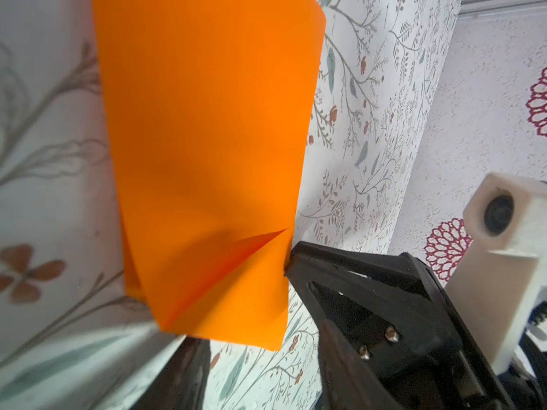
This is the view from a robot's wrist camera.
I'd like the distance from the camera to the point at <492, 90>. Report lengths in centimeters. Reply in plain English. The distance from the camera to the point at <492, 90> is 54.9cm.
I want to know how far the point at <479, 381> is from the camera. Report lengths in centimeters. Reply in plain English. The distance between the lens and the point at <479, 381> is 10.9cm.
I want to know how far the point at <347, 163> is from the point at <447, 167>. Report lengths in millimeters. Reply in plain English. The segment joining the point at <347, 163> and the point at <447, 167> has a length of 560mm.
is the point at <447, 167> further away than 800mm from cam Nope
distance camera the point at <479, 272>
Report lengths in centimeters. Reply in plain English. The point at <479, 272> sits 13.0cm from the camera.
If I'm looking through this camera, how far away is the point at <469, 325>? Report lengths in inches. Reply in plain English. The point at <469, 325> is at a depth of 5.2in.
